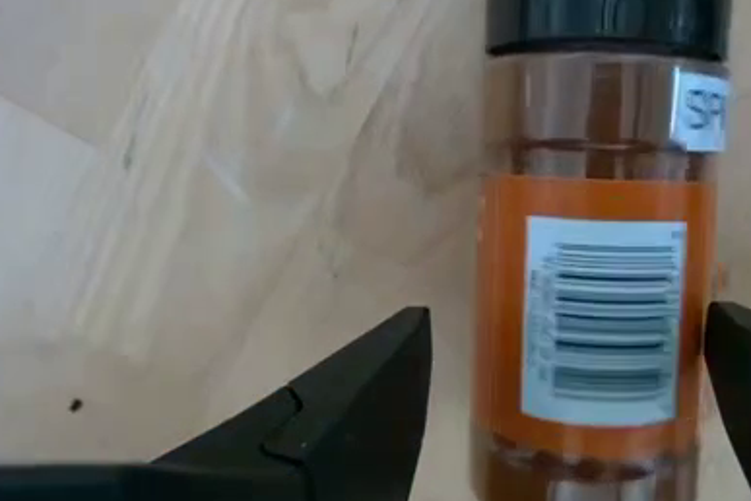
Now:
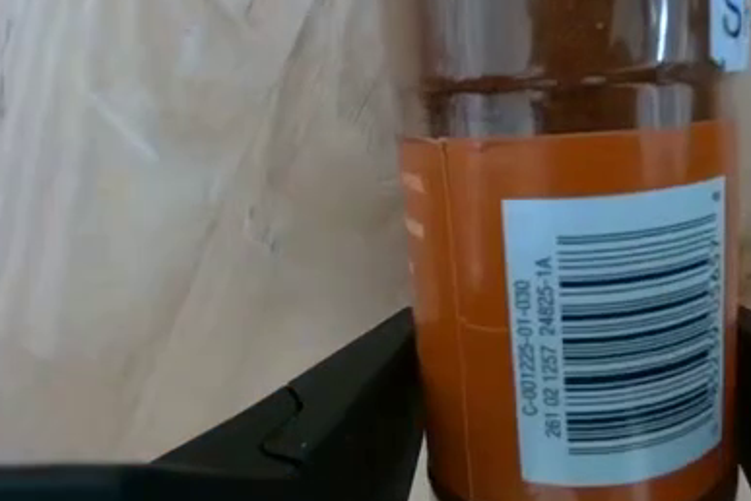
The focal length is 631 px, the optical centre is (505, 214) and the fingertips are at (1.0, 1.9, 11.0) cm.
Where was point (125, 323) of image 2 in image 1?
[208, 334]
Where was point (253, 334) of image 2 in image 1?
[309, 341]
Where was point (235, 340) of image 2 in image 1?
[298, 348]
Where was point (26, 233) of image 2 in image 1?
[134, 260]
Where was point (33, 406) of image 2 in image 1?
[119, 404]
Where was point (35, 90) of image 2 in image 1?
[159, 146]
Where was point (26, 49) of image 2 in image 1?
[156, 116]
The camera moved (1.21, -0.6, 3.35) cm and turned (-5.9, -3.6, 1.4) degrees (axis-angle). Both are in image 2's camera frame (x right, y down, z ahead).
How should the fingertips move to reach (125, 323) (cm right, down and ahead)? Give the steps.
In image 1: (208, 334)
Lens distortion: small
Without the rotation = (208, 334) rotated by (5.9, 3.6, -1.4) degrees = (261, 272)
Shift in x = 261 - 125 = 136 px
Pixels from centre = 261 - 505 = -244 px
Depth = (focal length * move right - pixels from centre * move ahead) / shift = (631 * 1.21 - (-244) * 3.35) / 136 = (763.51 - (-817.4)) / 136 = 1580.91 / 136 = 11.6 cm
Right of the camera = (x - centre x) * depth / focal length = (125 - 505) * 11.6 / 631 = -7.0 cm
Down from the camera = (y - centre y) * depth / focal length = (323 - 214) * 11.6 / 631 = 2.0 cm
From the fingertips = (right, down, depth) - fingertips = (-7.0, 2.0, 11.6) - (1.0, 1.9, 11.0) = (-8.0, 0.1, 0.6) cm
Between the fingers? no
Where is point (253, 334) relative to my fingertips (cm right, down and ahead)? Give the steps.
In image 1: (309, 341)
Lens distortion: small
Without the rotation = (309, 341) rotated by (5.9, 3.6, -1.4) degrees = (357, 277)
Shift in x = 357 - 253 = 104 px
Pixels from centre = 357 - 505 = -148 px
Depth = (focal length * move right - pixels from centre * move ahead) / shift = (631 * 1.21 - (-148) * 3.35) / 104 = (763.51 - (-495.8)) / 104 = 1259.31 / 104 = 12.1 cm
Right of the camera = (x - centre x) * depth / focal length = (253 - 505) * 12.1 / 631 = -4.8 cm
Down from the camera = (y - centre y) * depth / focal length = (334 - 214) * 12.1 / 631 = 2.3 cm
From the fingertips = (right, down, depth) - fingertips = (-4.8, 2.3, 12.1) - (1.0, 1.9, 11.0) = (-5.8, 0.4, 1.1) cm
Between the fingers? no
